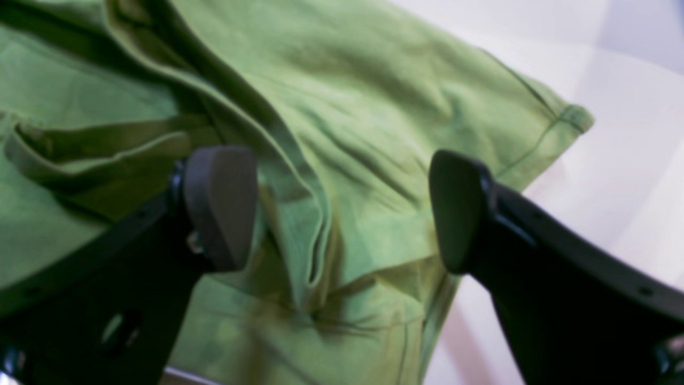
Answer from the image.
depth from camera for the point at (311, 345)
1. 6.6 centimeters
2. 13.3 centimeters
2
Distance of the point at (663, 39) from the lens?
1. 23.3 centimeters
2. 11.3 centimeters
1
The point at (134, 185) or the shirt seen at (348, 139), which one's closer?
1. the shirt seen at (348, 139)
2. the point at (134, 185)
2
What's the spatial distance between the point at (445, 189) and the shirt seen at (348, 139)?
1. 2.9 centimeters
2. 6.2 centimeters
2
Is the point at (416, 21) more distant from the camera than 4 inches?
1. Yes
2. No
1
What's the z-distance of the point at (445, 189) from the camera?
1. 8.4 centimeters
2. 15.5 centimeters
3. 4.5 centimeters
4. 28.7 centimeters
1
